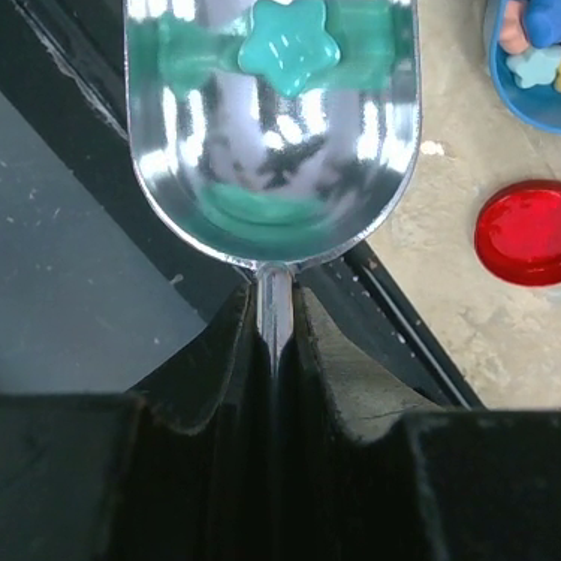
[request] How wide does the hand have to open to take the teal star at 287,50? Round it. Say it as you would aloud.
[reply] Two centimetres
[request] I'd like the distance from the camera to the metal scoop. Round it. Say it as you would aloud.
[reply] Twelve centimetres
